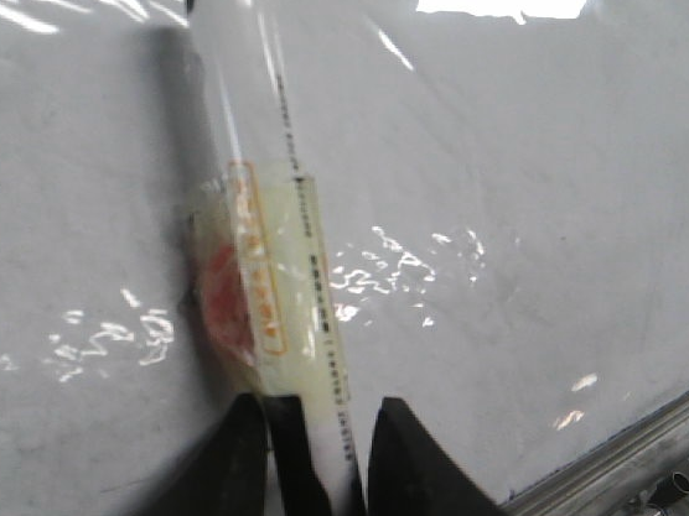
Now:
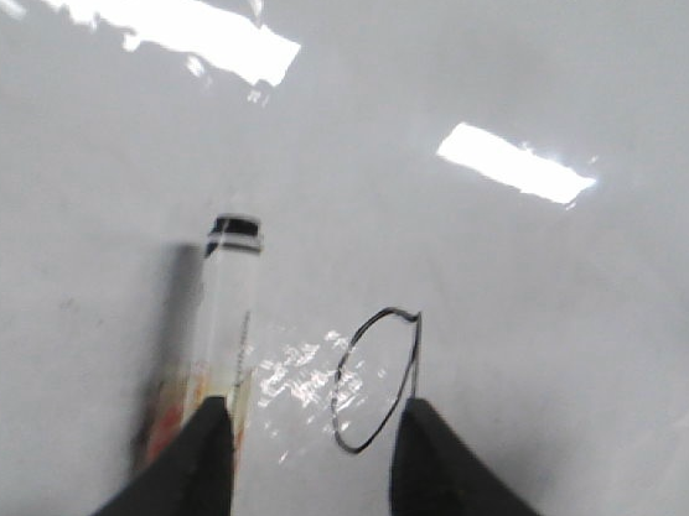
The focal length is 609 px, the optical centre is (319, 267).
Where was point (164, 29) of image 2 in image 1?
out of view
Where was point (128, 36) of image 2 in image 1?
out of view
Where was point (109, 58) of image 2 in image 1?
out of view
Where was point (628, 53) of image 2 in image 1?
out of view
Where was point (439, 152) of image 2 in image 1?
out of view
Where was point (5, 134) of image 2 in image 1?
out of view
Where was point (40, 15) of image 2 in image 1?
out of view
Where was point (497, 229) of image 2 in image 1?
out of view
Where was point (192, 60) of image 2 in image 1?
out of view
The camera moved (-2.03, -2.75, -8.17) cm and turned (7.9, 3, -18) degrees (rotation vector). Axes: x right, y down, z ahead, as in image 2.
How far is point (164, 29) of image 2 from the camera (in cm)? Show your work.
In image 1: out of view, so can't triangulate
Depth by eye ≈ 17.3 cm
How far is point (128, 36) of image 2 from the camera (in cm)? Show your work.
In image 1: out of view, so can't triangulate
Depth by eye ≈ 16.7 cm
